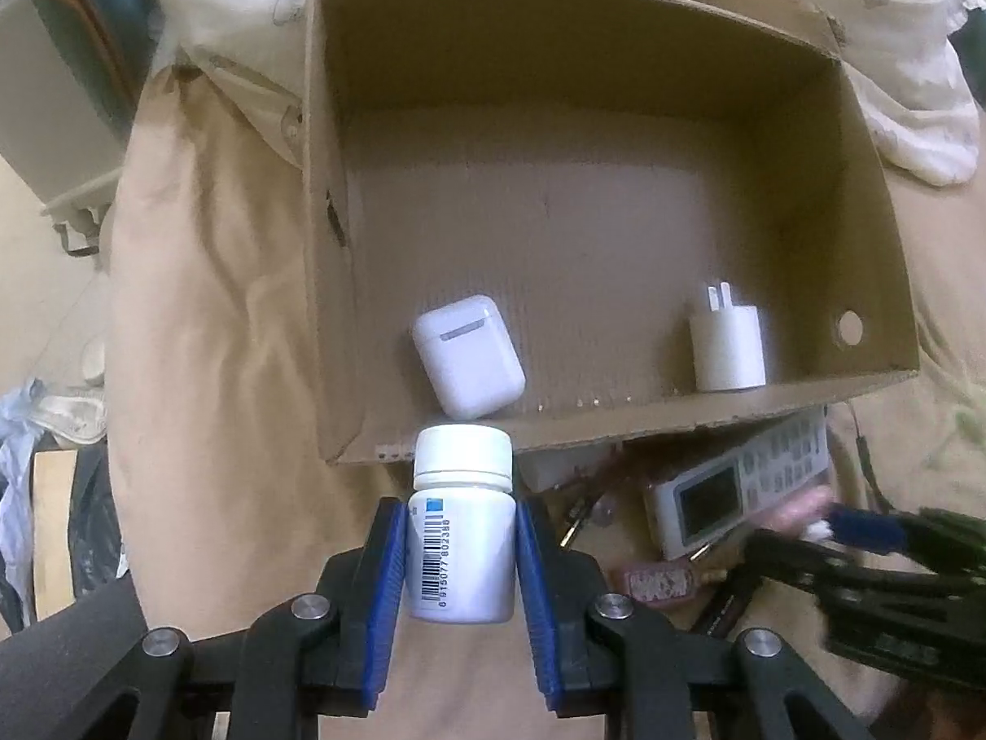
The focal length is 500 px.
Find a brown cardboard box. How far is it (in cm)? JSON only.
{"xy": [576, 143], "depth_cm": 26.3}
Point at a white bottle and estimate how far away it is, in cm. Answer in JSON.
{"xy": [463, 507], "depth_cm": 11.0}
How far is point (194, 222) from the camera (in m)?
0.274
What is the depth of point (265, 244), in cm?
26.9
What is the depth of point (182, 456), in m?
0.229
